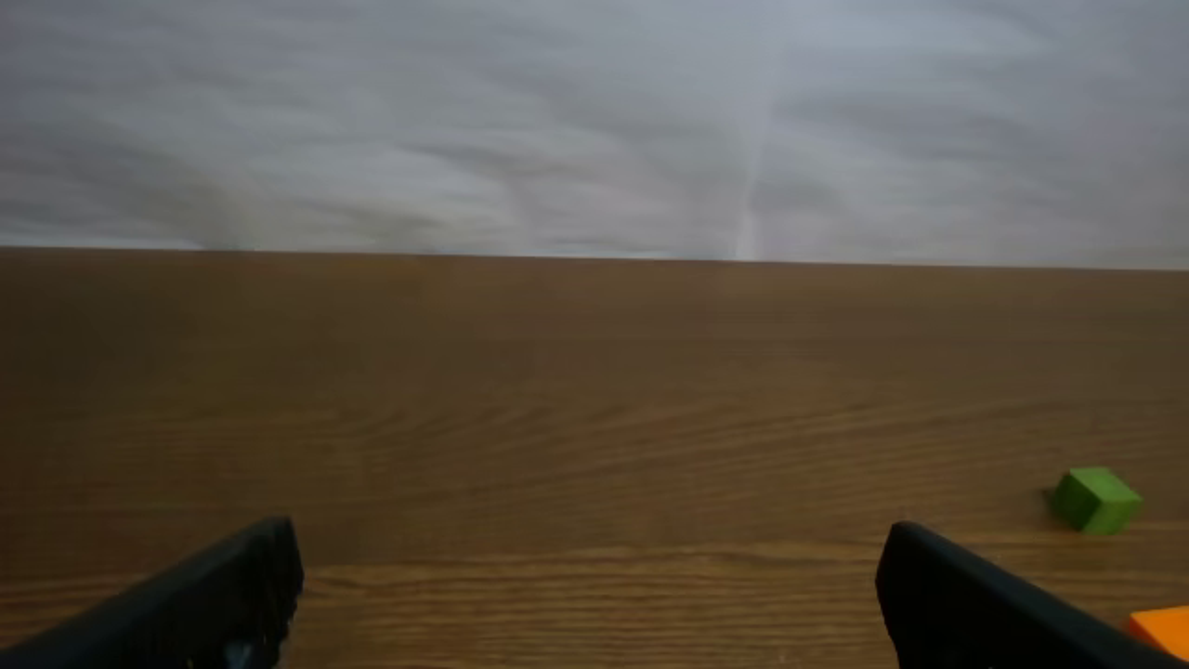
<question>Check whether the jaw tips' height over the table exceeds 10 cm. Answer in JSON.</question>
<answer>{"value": true}</answer>
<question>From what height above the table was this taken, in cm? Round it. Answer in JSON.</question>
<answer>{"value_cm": 25}</answer>
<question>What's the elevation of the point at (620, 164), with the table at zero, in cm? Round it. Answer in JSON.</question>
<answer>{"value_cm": 10}</answer>
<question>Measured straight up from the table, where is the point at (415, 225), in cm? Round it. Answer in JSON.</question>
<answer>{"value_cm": 3}</answer>
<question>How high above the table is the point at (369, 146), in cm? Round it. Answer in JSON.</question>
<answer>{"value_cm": 10}</answer>
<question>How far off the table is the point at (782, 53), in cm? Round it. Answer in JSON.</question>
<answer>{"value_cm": 21}</answer>
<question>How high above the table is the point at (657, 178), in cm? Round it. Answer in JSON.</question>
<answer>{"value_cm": 9}</answer>
